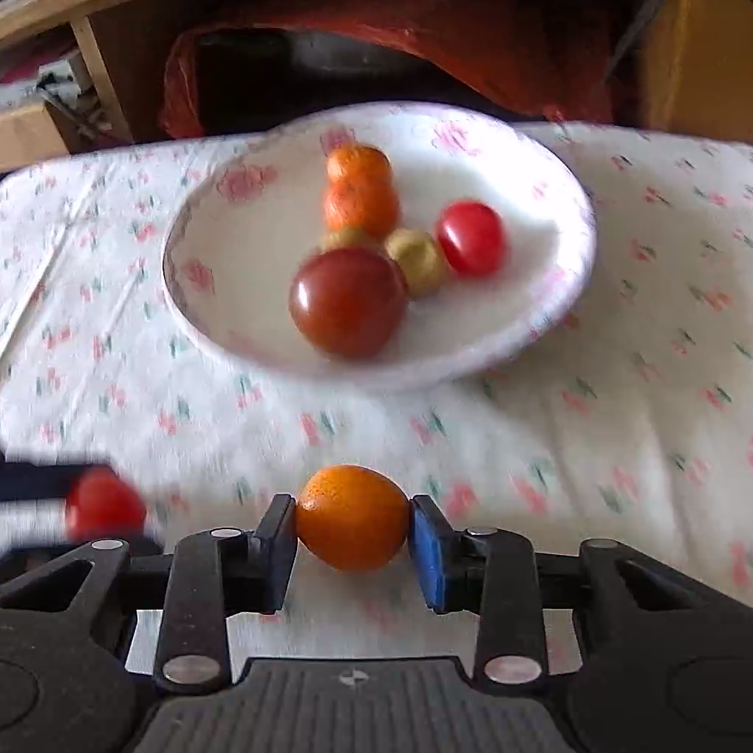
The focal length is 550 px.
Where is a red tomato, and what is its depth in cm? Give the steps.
Location: (471, 233)
Opposite edges: (443, 252), (502, 223)
Size in the image = sqrt((502 - 443)^2 + (252 - 223)^2) = 66 px
Real size: about 2.6 cm
Distance from the camera = focal length * real size / size in the image = 550 * 2.6 / 66 = 21.7 cm
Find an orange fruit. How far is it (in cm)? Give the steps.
Location: (352, 513)
Opposite edges: (305, 486), (398, 548)
Size in the image = sqrt((398 - 305)^2 + (548 - 486)^2) = 112 px
Real size: about 2.8 cm
Distance from the camera = focal length * real size / size in the image = 550 * 2.8 / 112 = 13.8 cm
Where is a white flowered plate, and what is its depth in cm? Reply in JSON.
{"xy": [249, 223], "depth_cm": 25.2}
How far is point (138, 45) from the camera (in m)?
0.349
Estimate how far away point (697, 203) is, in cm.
23.8
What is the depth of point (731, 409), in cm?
17.4
